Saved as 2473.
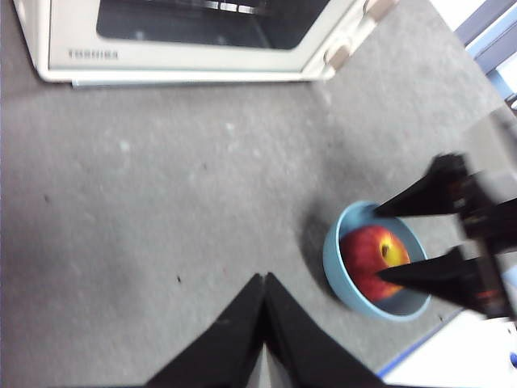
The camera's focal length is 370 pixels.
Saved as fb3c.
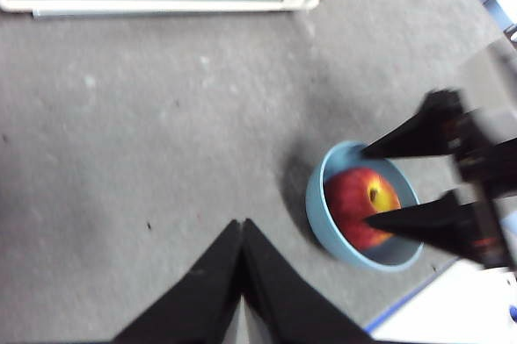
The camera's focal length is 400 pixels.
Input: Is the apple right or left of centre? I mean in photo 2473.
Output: right
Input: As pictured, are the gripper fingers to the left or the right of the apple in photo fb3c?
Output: left
